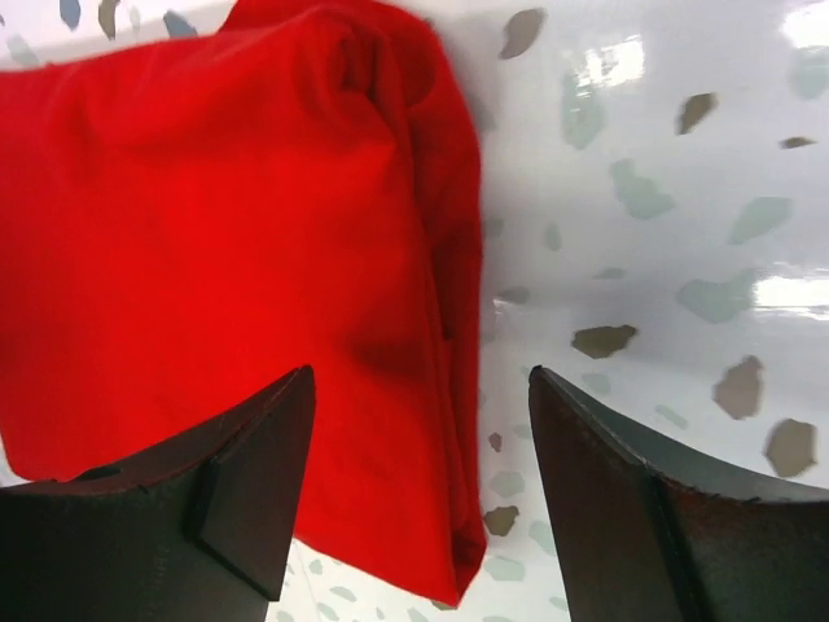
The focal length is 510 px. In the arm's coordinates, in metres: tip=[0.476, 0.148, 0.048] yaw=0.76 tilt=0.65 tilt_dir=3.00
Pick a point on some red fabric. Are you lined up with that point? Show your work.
Red fabric: at (237, 206)
Going straight down, the gripper lands at: (430, 370)
Error right in the picture ≈ -0.067 m
Error up in the picture ≈ 0.046 m
Picture right, in the arm's axes = (cos(yaw), sin(yaw)) = (cos(0.76), sin(0.76)) = (0.725, 0.689)
Picture up, in the arm's axes = (-sin(yaw), cos(yaw)) = (-0.689, 0.725)
Move = error right × picture right + error up × picture up = -0.067 × (0.725, 0.689) + 0.046 × (-0.689, 0.725) = (-0.080, -0.013) m
Target = tip + move = (0.476, 0.148) + (-0.080, -0.013) = (0.396, 0.135) m
Distance to move = √((-0.080)² + (-0.013)²) = 0.081 m
Lined up (within 0.02 m)? 0.081 ≥ 0.02, so no
